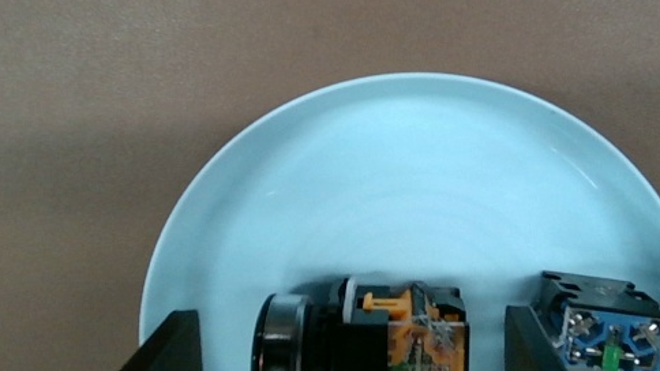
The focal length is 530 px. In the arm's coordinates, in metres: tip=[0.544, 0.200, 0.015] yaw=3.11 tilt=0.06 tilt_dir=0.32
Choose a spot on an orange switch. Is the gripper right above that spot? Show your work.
Orange switch: at (381, 348)
Where the gripper would land: (355, 320)
Gap right in the picture ~ 0.008 m
Gap up in the picture ~ -0.006 m
Picture right, in the arm's axes = (cos(yaw), sin(yaw)) = (cos(3.11), sin(3.11)) = (-1.000, 0.032)
Picture up, in the arm's axes = (-sin(yaw), cos(yaw)) = (-0.032, -1.000)
Move = gap right * picture right + gap up * picture up = 0.008 * (-1.000, 0.032) + (-0.006) * (-0.032, -1.000) = (-0.008, 0.006) m
New position = tip + move = (0.544, 0.200) + (-0.008, 0.006) = (0.536, 0.206) m
Distance to move = sqrt((-0.008)**2 + 0.006**2) = 0.010 m
Lined up (within 0.02 m)? 0.010 < 0.02, so yes
